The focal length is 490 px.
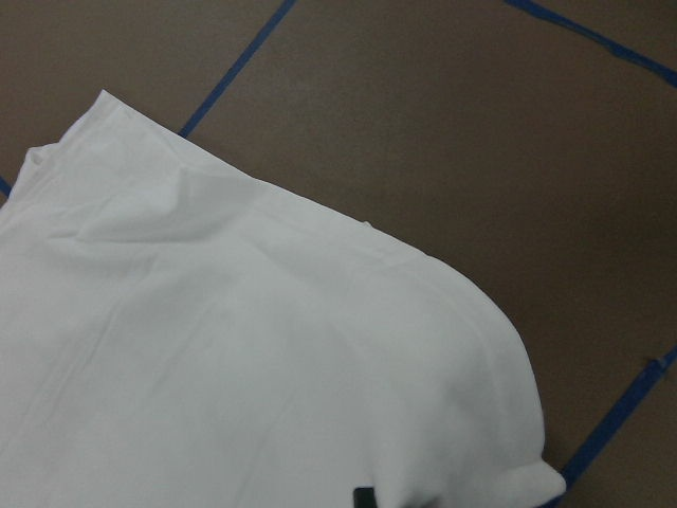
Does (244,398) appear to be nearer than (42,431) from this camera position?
Yes

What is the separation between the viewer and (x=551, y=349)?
1.034 ft

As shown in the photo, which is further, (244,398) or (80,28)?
(80,28)

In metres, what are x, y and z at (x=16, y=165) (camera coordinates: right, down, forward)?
(-0.320, -0.086, 0.482)

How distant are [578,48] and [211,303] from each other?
32.9 cm

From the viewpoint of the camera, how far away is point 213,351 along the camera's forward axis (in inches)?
13.81

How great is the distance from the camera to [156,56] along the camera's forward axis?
0.464m

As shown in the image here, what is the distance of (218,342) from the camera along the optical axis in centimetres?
35.2

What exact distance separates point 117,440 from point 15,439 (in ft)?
0.322

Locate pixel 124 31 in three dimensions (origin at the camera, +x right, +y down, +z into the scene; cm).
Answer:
(-21.3, -21.9, 48.3)

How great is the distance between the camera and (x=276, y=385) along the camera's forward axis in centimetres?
32.9

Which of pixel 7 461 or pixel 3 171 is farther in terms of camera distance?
pixel 3 171

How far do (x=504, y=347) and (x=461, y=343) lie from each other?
0.026 m

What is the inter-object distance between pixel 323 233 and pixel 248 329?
91 mm

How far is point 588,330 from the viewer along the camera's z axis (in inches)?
12.29

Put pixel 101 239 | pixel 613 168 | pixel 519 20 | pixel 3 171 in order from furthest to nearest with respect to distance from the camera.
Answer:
pixel 3 171, pixel 101 239, pixel 519 20, pixel 613 168

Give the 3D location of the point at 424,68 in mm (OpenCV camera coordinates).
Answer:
(67, -145, 386)

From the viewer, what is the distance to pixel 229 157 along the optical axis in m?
0.416

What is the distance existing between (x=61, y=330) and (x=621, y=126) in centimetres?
44.7

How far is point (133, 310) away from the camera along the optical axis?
14.97 inches

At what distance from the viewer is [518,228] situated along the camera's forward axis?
1.112 feet

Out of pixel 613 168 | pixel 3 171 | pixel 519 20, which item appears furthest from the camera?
pixel 3 171

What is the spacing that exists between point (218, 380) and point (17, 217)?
271mm
